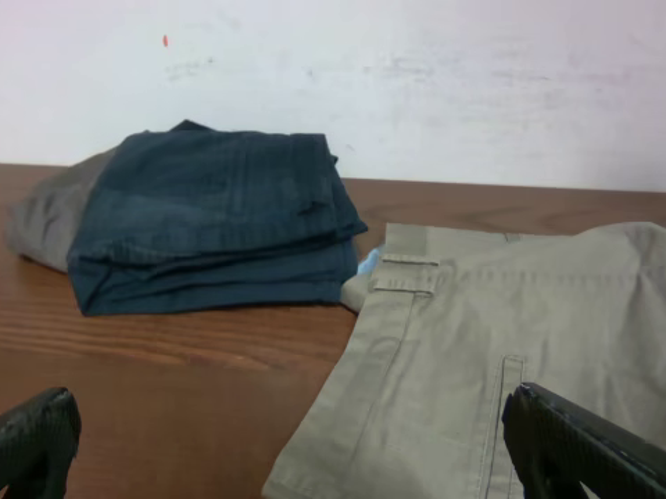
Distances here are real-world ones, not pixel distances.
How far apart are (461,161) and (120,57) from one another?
449mm

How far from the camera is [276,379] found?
0.311 m

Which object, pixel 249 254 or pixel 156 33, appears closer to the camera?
pixel 249 254

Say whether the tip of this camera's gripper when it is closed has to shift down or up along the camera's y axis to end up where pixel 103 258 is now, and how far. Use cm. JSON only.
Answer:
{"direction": "up", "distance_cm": 2.7}

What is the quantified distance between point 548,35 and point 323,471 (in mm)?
526

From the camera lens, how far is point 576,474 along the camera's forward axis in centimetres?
7.8

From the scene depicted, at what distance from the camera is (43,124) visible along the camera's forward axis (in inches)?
22.18

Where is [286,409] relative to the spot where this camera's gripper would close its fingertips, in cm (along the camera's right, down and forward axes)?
(-2.1, 7.0, 19.5)

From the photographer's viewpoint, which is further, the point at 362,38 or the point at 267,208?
the point at 362,38

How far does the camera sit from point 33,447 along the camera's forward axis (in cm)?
7.4

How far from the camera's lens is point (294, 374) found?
1.033ft

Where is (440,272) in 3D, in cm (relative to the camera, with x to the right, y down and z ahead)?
(9.8, 2.1, 42.4)

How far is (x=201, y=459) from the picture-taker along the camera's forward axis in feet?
0.834

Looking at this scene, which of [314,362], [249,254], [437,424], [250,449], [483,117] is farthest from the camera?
[483,117]

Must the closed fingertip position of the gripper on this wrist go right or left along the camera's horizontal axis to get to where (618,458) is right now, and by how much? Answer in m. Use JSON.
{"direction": "right", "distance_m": 0.050}

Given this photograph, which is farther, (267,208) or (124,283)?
(267,208)

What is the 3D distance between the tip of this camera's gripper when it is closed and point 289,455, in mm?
190

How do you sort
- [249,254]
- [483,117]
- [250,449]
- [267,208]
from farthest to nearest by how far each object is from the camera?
[483,117]
[267,208]
[249,254]
[250,449]

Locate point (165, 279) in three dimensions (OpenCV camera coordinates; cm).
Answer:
(-13.5, 2.4, 35.3)

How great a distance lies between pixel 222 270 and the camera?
36.4cm

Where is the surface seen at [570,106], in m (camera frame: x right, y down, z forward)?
(0.289, -0.175, 0.574)

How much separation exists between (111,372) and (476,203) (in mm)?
450

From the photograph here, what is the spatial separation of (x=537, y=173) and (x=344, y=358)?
429 mm

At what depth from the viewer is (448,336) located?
1.145 feet

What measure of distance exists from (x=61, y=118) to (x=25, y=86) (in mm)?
54

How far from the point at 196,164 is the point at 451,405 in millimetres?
340

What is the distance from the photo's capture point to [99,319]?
345 mm
